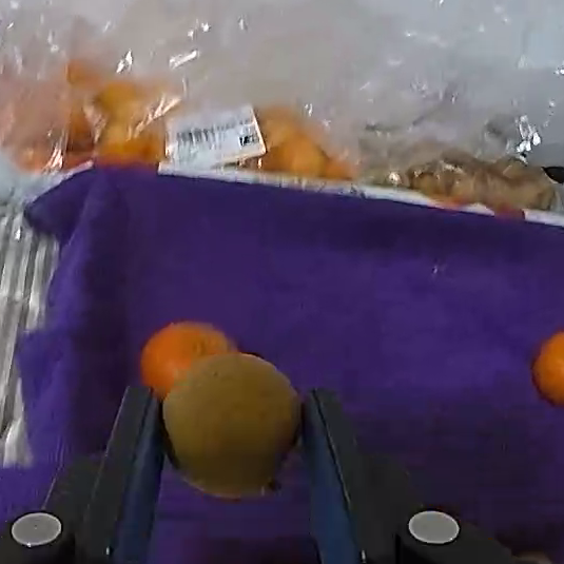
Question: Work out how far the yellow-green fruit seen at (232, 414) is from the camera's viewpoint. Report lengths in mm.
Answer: about 107 mm

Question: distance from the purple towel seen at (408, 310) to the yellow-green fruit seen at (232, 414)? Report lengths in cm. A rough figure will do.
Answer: about 25 cm

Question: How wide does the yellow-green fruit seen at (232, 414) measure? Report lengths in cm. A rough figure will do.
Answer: about 2 cm

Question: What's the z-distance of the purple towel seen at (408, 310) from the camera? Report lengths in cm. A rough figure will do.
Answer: about 34 cm

